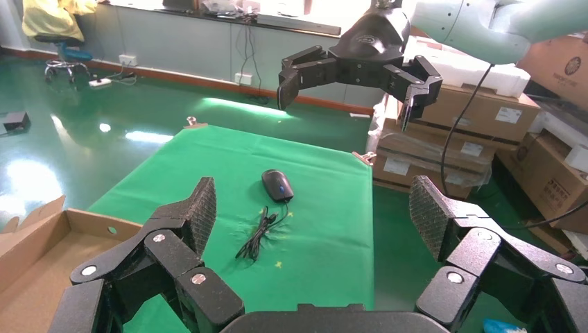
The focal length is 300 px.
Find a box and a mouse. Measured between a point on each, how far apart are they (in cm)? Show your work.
Box: pixel (554, 184), depth ≈ 160.8 cm
Mouse: pixel (276, 183), depth ≈ 71.3 cm
Difference across the image ≈ 144.1 cm
Depth difference = 160.8 − 71.3 = 89.5 cm
Distance = √(difference across the image² + depth difference²) = √(144.1² + 89.5²) = 169.6 cm
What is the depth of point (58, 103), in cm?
268.6
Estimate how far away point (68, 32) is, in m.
2.815
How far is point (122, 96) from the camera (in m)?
2.910
